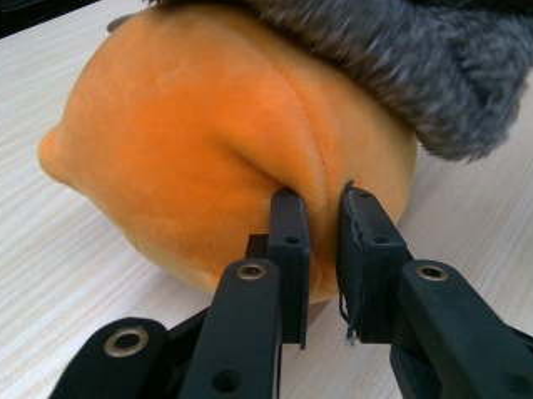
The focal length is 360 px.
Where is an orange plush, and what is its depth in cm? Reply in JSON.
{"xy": [214, 119], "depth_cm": 9.3}
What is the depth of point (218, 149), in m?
0.093
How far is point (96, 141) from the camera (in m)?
0.115
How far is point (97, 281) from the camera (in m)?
0.177
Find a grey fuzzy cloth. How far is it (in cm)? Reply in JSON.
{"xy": [443, 54], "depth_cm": 10.4}
